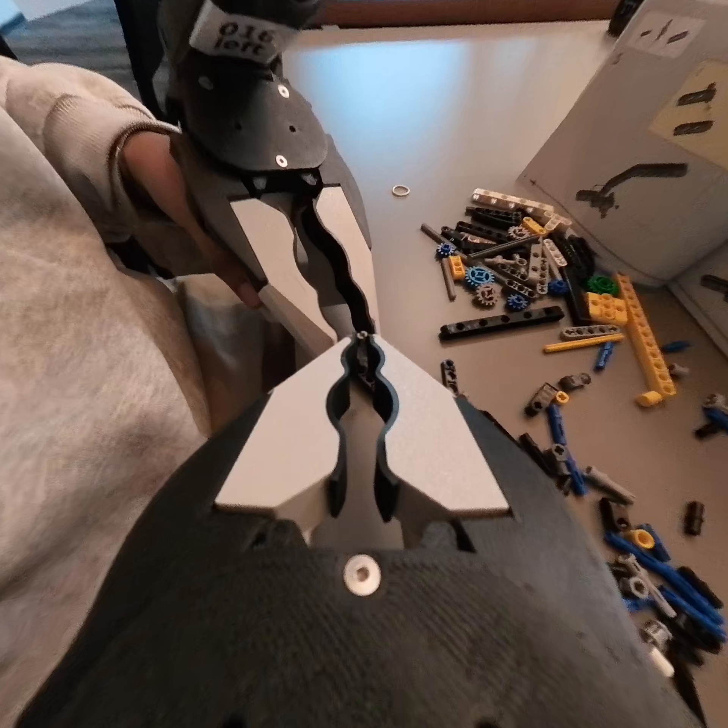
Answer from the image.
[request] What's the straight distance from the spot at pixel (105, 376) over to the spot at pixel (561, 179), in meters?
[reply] Measured in 3D, the distance from the spot at pixel (105, 376) to the spot at pixel (561, 179) is 0.357 m.
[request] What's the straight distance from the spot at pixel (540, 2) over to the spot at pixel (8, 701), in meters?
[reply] Measured in 3D, the distance from the spot at pixel (540, 2) to the spot at pixel (8, 701) is 0.975 m.
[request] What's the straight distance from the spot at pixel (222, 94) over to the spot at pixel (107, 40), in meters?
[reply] Measured in 3D, the distance from the spot at pixel (222, 94) to the spot at pixel (107, 40) is 3.681 m.
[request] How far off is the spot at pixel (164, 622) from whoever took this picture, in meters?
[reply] From where the picture was taken, the spot at pixel (164, 622) is about 0.045 m away.
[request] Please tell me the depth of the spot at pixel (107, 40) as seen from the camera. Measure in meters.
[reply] Looking through the camera, the spot at pixel (107, 40) is about 2.308 m away.
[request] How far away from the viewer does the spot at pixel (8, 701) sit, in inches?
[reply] The range from the camera to the spot at pixel (8, 701) is 3.9 in.
